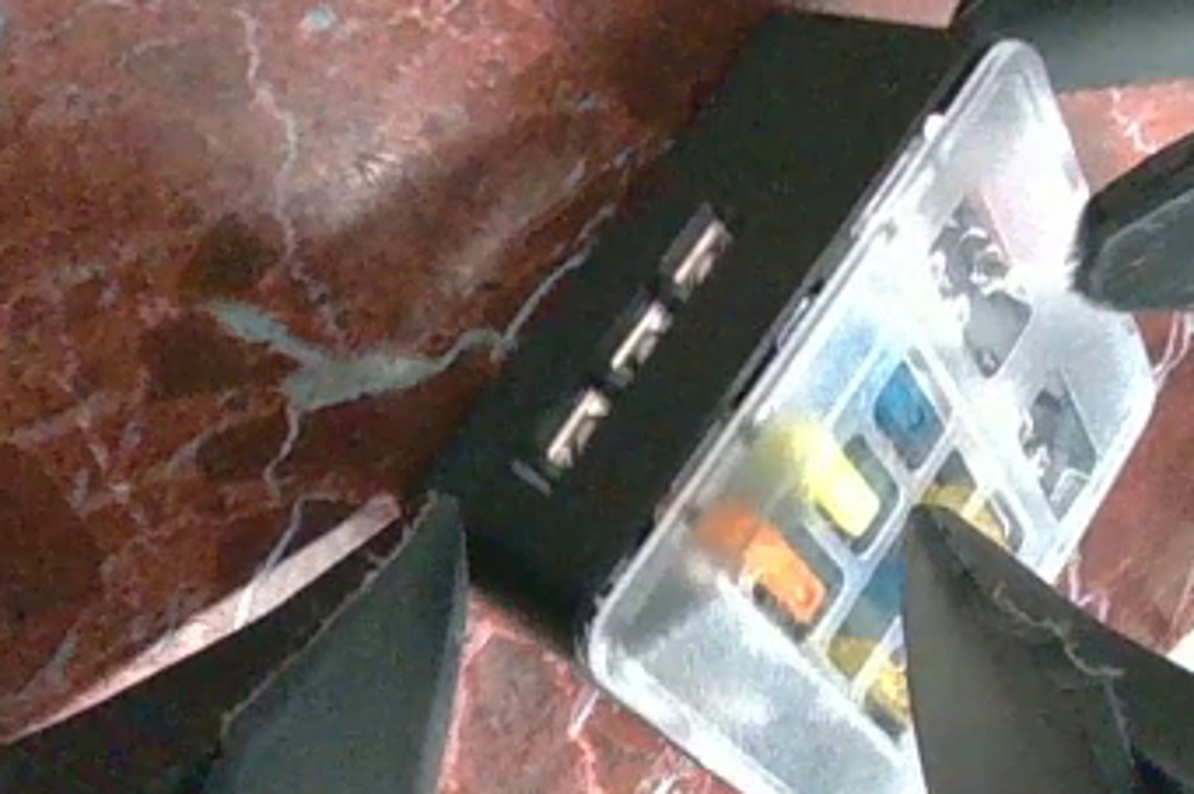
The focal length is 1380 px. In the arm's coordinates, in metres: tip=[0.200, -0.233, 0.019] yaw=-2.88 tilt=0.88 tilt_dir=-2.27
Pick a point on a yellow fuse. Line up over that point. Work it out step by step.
Yellow fuse: pixel (803, 445)
Going straight down, the gripper lands at: (629, 518)
Error right in the image ≈ 0.015 m
Error up in the image ≈ 0.007 m
Image right, in the arm's axes = (cos(yaw), sin(yaw)) = (cos(-2.88), sin(-2.88)) = (-0.966, -0.259)
Image up, in the arm's axes = (-sin(yaw), cos(yaw)) = (0.259, -0.966)
Move = error right × image right + error up × image up = 0.015 × (-0.966, -0.259) + 0.007 × (0.259, -0.966) = (-0.013, -0.011) m
Target = tip + move = (0.200, -0.233) + (-0.013, -0.011) = (0.187, -0.244) m
Length of the move = √((-0.013)² + (-0.011)²) = 0.017 m
Lined up to begin with (within 0.02 m)? 0.017 < 0.02, so yes
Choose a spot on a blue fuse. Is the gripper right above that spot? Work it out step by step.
Blue fuse: pixel (905, 410)
Going straight down, the gripper lands at: (629, 518)
Error right in the image ≈ 0.034 m
Error up in the image ≈ 0.006 m
Image right, in the arm's axes = (cos(yaw), sin(yaw)) = (cos(-2.88), sin(-2.88)) = (-0.966, -0.259)
Image up, in the arm's axes = (-sin(yaw), cos(yaw)) = (0.259, -0.966)
Move = error right × image right + error up × image up = 0.034 × (-0.966, -0.259) + 0.006 × (0.259, -0.966) = (-0.031, -0.015) m
Target = tip + move = (0.200, -0.233) + (-0.031, -0.015) = (0.169, -0.248) m
Length of the move = √((-0.031)² + (-0.015)²) = 0.034 m
Lined up (within 0.02 m)? 0.034 ≥ 0.02, so no
